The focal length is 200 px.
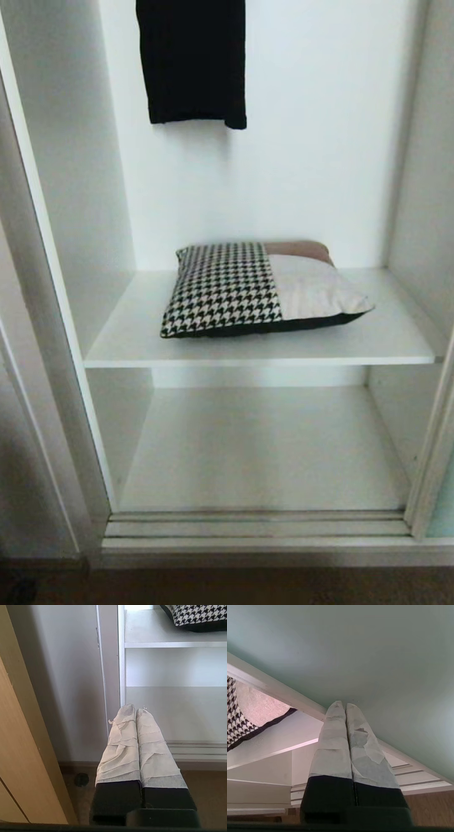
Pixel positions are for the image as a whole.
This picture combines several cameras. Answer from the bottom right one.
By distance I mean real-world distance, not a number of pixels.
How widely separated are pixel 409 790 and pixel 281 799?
0.601 meters

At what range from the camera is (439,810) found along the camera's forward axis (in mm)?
745

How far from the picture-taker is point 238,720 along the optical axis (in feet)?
1.479

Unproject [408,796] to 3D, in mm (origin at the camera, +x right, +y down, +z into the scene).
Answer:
(264, 304, 806)

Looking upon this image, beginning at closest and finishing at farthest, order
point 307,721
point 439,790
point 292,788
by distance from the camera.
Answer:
1. point 307,721
2. point 439,790
3. point 292,788

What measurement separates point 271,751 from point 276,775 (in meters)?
0.520

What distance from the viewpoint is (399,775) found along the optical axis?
77.2 cm

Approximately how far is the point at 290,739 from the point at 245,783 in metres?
0.511

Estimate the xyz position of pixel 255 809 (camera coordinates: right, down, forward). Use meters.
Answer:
(-0.365, 0.390, 0.840)

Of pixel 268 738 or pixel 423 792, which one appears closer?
pixel 268 738

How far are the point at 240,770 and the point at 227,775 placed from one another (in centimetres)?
5.9

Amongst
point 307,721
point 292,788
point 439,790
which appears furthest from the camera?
point 292,788

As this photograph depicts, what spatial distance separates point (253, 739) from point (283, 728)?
0.402 feet

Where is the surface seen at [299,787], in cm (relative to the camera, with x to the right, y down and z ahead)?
(-20.6, 34.6, 100.5)

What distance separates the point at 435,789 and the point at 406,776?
10.3 centimetres

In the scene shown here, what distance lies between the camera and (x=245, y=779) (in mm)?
815

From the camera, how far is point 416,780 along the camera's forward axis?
0.742 metres

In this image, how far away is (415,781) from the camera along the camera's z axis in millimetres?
742

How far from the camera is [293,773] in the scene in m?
1.047

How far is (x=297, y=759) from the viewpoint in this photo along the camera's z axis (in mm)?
1056

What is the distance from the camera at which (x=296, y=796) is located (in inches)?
39.50

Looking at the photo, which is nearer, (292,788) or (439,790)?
(439,790)
